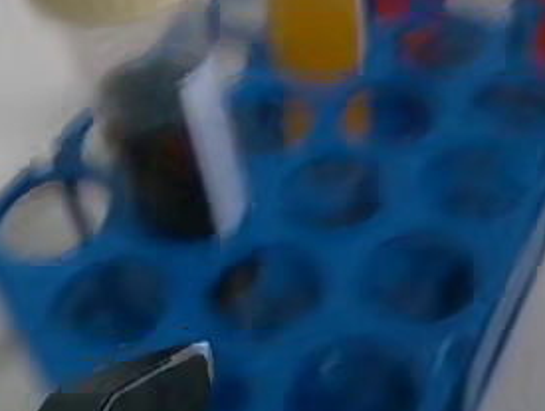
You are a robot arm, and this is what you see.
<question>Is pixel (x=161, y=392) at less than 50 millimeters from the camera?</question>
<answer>nope</answer>
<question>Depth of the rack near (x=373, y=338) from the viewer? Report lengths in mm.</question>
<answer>173 millimeters</answer>
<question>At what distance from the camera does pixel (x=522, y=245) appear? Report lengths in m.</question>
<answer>0.187 meters</answer>
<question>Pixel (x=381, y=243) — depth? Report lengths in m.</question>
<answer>0.193 meters</answer>
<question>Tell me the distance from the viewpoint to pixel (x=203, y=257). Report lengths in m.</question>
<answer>0.198 meters</answer>
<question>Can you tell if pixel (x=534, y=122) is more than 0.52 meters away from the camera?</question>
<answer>nope</answer>
